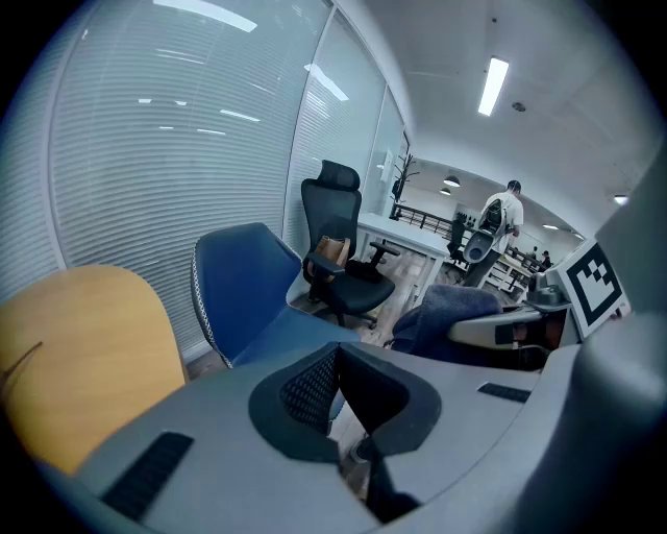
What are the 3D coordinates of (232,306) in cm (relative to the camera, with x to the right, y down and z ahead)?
(-29.1, 11.5, 39.8)

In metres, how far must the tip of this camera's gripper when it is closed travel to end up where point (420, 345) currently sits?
0.102

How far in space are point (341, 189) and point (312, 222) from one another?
340 millimetres

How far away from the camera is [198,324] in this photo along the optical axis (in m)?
0.669

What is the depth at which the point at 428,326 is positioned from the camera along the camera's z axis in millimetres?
143

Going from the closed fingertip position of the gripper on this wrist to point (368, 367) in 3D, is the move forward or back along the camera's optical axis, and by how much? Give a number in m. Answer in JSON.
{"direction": "back", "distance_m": 0.033}

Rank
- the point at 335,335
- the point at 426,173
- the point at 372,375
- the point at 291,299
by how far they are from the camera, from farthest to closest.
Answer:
1. the point at 426,173
2. the point at 291,299
3. the point at 335,335
4. the point at 372,375

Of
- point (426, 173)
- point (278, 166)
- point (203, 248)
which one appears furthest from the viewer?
point (426, 173)

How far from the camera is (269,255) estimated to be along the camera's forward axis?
0.529 m

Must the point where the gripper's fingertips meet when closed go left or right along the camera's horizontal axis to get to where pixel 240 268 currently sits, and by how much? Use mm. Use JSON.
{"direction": "left", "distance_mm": 283}

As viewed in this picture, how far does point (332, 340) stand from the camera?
0.584 meters

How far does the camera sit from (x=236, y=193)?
0.603 m

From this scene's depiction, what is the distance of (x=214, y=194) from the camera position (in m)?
0.523

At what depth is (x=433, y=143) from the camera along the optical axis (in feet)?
8.050

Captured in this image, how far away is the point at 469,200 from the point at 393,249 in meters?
4.306

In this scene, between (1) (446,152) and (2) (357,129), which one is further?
(1) (446,152)

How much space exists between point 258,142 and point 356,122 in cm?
93.7

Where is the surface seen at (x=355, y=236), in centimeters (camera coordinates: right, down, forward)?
(15.9, -22.5, 117.1)

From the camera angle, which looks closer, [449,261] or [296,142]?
[296,142]

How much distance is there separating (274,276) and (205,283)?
0.259 metres

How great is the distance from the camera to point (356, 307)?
777 millimetres

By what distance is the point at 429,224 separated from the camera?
3.176 m

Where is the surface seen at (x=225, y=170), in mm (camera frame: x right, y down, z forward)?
(-452, -396, 517)

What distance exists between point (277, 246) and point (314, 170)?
26.26 inches

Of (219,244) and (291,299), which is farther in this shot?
(291,299)

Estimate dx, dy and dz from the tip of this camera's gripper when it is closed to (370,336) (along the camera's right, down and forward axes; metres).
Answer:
(0.267, 0.489, 1.029)

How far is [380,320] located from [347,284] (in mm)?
627
